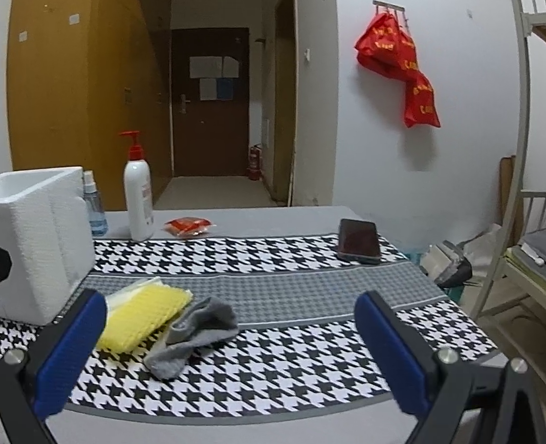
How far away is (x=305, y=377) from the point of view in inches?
10.40

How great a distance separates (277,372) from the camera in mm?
268

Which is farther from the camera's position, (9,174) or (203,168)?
(203,168)

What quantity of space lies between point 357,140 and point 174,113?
297.9 cm

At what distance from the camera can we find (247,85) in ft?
12.027

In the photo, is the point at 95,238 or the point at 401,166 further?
the point at 401,166

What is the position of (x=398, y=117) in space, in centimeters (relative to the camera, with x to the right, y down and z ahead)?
(68.3, -53.8, 142.6)

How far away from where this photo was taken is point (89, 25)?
3.530 feet

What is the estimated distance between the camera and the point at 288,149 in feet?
9.601

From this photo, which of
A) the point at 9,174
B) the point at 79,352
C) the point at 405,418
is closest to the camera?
the point at 79,352

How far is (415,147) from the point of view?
1.505 m

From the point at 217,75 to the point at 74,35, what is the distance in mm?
2665

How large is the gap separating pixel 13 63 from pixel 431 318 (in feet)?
6.773

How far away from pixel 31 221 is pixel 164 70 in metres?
3.515

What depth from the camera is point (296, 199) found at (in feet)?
7.495

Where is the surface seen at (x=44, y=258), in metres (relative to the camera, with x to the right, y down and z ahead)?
(-0.259, 0.047, 0.270)

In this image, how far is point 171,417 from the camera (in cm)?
20.5
